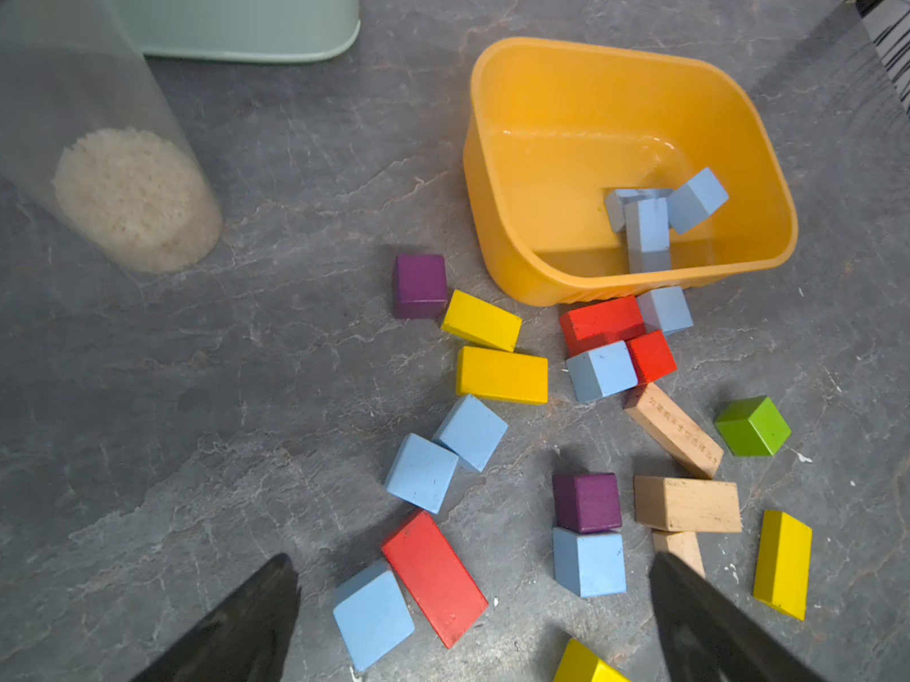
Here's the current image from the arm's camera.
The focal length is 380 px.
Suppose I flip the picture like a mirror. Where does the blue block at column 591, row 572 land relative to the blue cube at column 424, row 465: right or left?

left

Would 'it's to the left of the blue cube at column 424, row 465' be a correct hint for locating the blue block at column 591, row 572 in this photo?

no

